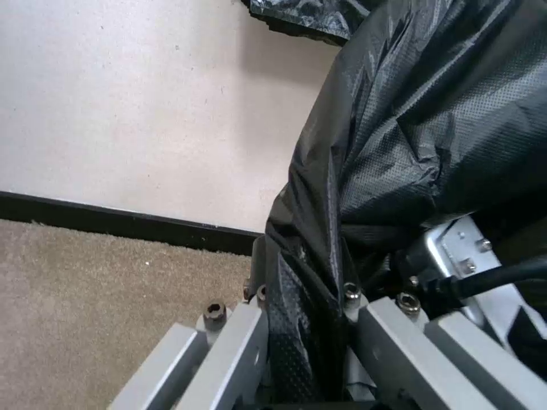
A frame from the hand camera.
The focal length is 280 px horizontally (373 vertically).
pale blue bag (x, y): not in the image
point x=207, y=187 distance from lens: 0.567m
